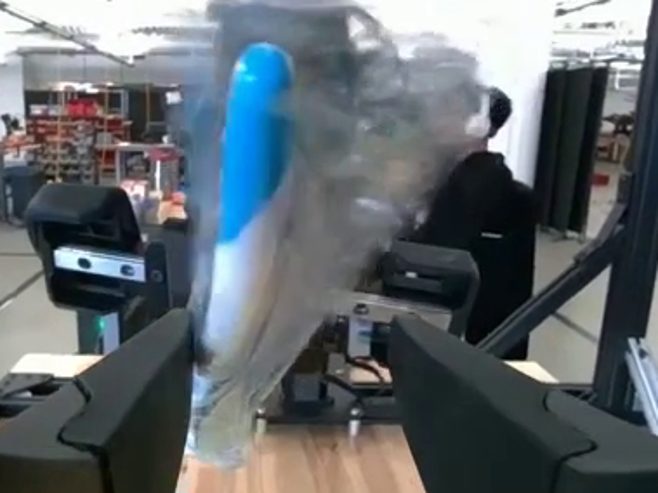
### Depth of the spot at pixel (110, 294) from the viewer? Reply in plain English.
The camera is separated from the spot at pixel (110, 294) by 0.25 m.

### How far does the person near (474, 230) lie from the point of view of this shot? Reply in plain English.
The camera sees the person near (474, 230) at a depth of 1.66 m.

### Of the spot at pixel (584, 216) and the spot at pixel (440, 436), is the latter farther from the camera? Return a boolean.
False

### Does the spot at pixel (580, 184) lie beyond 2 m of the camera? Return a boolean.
True

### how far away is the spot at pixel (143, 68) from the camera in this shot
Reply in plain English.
The distance from the camera to the spot at pixel (143, 68) comes out to 4.94 m.

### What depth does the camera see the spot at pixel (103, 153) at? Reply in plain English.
Relative to the camera, the spot at pixel (103, 153) sits at a depth of 5.04 m.

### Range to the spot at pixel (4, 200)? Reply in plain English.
The distance from the camera to the spot at pixel (4, 200) comes out to 5.04 m.

